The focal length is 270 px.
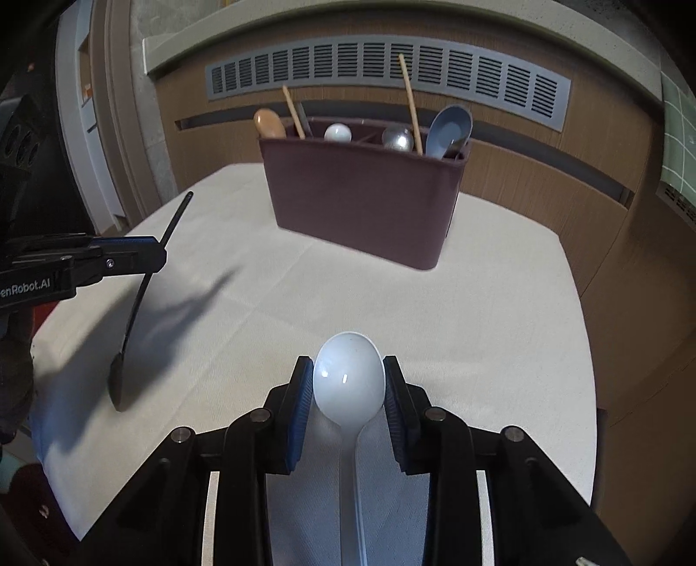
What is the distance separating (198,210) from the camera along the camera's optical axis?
1.062ft

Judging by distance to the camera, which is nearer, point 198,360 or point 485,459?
point 485,459

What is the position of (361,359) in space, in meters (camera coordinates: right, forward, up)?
(0.007, 0.120, -0.029)

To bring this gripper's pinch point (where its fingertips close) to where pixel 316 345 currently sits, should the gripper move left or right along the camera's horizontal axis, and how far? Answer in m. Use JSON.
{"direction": "left", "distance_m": 0.022}

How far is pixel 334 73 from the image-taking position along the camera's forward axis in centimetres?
28.1

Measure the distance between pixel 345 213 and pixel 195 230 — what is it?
19.6 centimetres

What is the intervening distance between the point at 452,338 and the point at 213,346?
174 mm

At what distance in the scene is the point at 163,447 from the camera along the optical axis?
5.6 cm

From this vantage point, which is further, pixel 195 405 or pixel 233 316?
pixel 233 316

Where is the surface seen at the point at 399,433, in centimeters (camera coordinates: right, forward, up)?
(1.7, 7.8, -4.5)

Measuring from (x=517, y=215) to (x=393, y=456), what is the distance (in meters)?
0.35

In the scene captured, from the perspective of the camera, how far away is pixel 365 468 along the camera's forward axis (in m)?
0.12

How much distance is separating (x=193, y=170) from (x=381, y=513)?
696 mm

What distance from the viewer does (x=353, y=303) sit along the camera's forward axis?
0.21 meters

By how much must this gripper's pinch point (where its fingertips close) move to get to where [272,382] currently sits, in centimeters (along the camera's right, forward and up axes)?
(-4.8, 3.1, -1.9)

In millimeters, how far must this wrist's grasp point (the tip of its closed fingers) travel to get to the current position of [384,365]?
21

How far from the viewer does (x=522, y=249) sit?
25.8 centimetres

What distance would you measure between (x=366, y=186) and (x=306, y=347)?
12.8 cm

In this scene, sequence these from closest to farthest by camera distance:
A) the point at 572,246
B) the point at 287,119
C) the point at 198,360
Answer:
the point at 198,360 < the point at 572,246 < the point at 287,119

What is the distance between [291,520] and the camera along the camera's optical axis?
102 mm

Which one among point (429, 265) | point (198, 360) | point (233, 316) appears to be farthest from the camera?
point (429, 265)

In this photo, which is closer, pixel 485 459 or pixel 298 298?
pixel 485 459

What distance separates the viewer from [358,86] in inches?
11.30

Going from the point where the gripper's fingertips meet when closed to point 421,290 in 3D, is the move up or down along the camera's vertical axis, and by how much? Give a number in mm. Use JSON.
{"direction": "up", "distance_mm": 40}

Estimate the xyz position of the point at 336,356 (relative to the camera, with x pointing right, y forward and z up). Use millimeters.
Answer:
(-5, 124, -29)

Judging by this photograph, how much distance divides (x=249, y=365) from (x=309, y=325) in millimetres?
53

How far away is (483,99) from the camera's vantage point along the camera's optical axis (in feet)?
0.77
